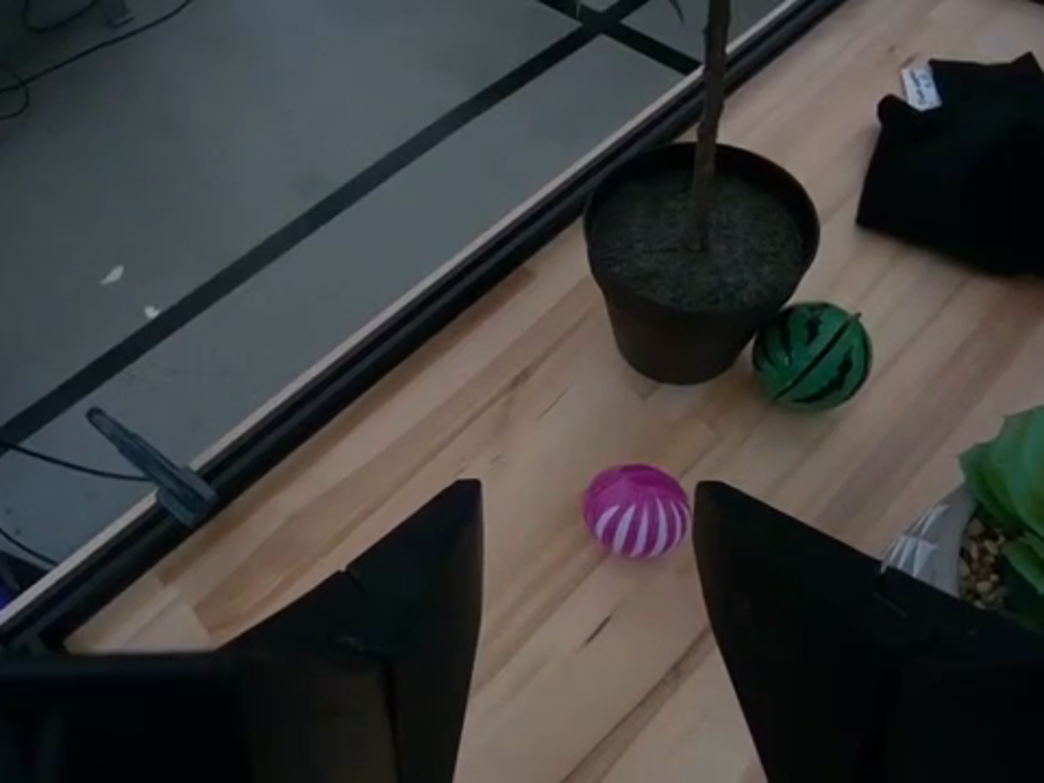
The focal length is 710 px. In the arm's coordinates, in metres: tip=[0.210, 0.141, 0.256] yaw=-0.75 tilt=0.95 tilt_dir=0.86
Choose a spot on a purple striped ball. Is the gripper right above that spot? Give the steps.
Purple striped ball: pixel (634, 499)
Spot straight below the gripper: (586, 762)
Offset right in the image ≈ 0.028 m
Offset up in the image ≈ 0.111 m
Image right, in the arm's axes = (cos(yaw), sin(yaw)) = (cos(-0.75), sin(-0.75)) = (0.732, -0.682)
Image up, in the arm's axes = (-sin(yaw), cos(yaw)) = (0.682, 0.732)
Move = offset right · image right + offset up · image up = 0.028 · (0.732, -0.682) + 0.111 · (0.682, 0.732) = (0.096, 0.062) m
New position = tip + move = (0.210, 0.141) + (0.096, 0.062) = (0.306, 0.203) m
Length of the move = √(0.096² + 0.062²) = 0.114 m
Lined up (within 0.02 m)? 0.114 ≥ 0.02, so no
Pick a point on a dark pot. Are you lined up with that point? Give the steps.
Dark pot: pixel (681, 346)
Spot straight below the gripper: (586, 762)
Offset right in the image ≈ 0.059 m
Offset up in the image ≈ 0.192 m
Image right, in the arm's axes = (cos(yaw), sin(yaw)) = (cos(-0.75), sin(-0.75)) = (0.732, -0.682)
Image up, in the arm's axes = (-sin(yaw), cos(yaw)) = (0.682, 0.732)
Move = offset right · image right + offset up · image up = 0.059 · (0.732, -0.682) + 0.192 · (0.682, 0.732) = (0.174, 0.100) m
New position = tip + move = (0.210, 0.141) + (0.174, 0.100) = (0.384, 0.241) m
Length of the move = √(0.174² + 0.100²) = 0.201 m
Lined up (within 0.02 m)? 0.201 ≥ 0.02, so no
